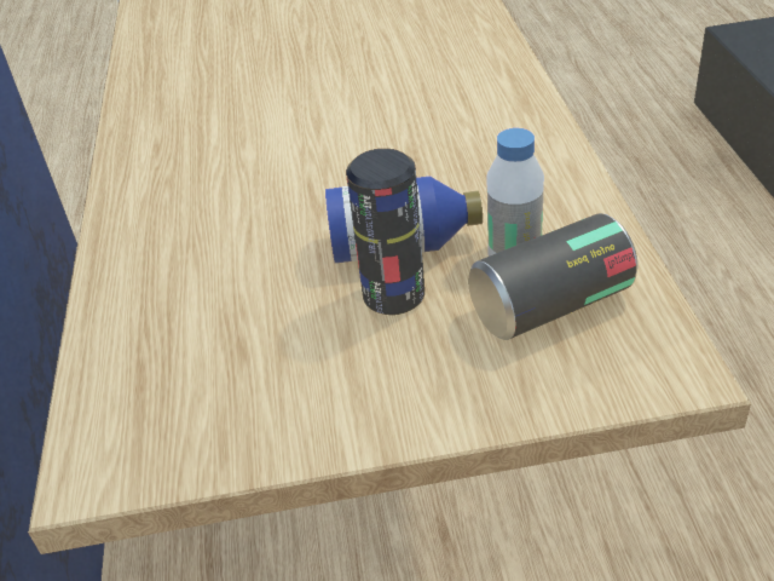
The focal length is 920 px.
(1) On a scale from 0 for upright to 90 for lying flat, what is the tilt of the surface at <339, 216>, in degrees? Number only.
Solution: 50
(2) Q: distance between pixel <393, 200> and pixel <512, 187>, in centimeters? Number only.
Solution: 11.1
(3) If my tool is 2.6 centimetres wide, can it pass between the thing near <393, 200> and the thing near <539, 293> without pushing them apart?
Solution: Yep.
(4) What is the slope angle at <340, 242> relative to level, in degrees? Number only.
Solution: 81
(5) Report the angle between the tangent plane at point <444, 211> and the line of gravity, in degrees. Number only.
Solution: 29
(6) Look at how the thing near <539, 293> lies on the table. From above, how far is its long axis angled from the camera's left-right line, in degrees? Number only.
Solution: 27
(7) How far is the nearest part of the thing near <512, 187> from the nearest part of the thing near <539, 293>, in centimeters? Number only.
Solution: 1.7
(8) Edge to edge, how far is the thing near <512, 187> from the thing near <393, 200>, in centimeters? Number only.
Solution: 6.7
